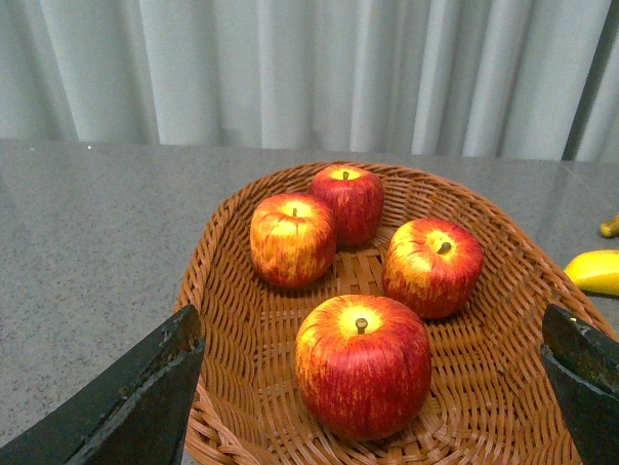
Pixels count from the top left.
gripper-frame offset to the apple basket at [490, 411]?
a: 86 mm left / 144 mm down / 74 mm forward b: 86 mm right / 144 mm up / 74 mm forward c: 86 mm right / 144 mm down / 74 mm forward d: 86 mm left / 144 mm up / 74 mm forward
c: 86 mm right / 144 mm down / 74 mm forward
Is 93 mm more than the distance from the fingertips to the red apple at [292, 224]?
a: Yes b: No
b: No
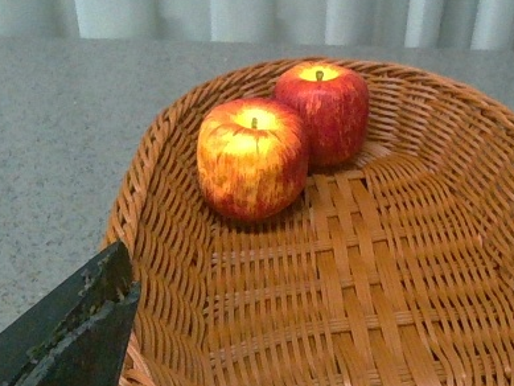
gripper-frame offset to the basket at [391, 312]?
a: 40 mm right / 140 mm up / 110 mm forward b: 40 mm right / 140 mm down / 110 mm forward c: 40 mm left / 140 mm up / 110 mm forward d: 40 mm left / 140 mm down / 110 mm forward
b: 40 mm right / 140 mm down / 110 mm forward
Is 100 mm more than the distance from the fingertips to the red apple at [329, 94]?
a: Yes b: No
b: No
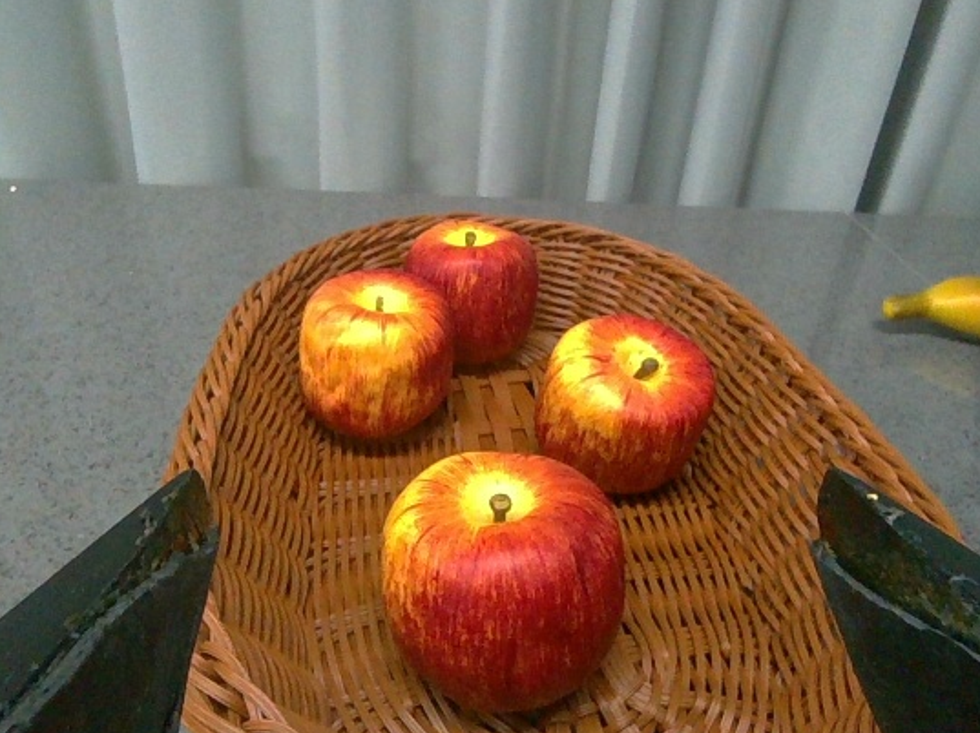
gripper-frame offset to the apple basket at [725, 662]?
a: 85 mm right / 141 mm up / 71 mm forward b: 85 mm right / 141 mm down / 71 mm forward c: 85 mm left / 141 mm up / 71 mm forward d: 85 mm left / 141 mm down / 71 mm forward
b: 85 mm right / 141 mm down / 71 mm forward
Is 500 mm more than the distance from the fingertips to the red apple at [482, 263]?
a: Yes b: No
a: Yes
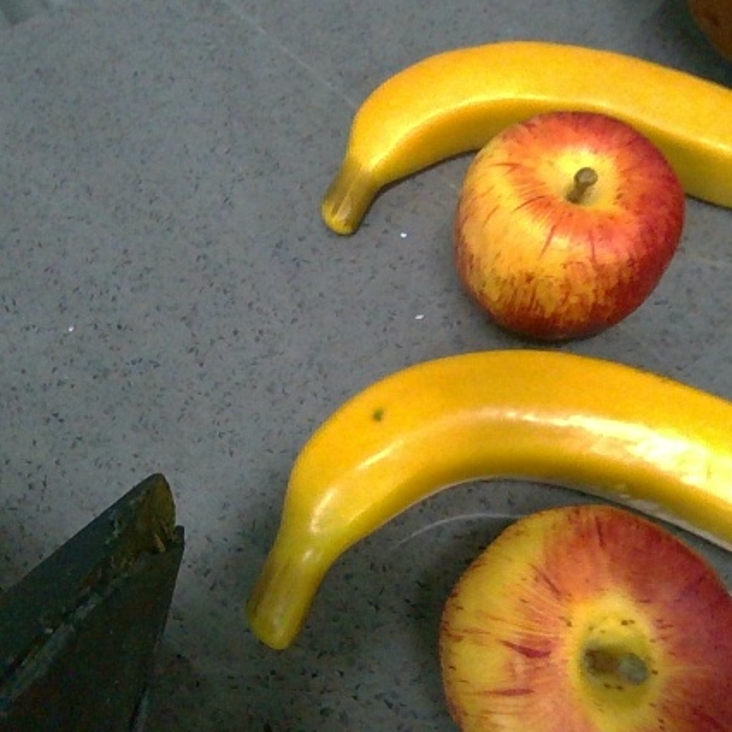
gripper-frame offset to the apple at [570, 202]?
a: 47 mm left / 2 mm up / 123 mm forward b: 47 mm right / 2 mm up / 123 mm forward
b: 47 mm right / 2 mm up / 123 mm forward
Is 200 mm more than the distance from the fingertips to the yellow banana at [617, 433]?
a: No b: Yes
b: Yes
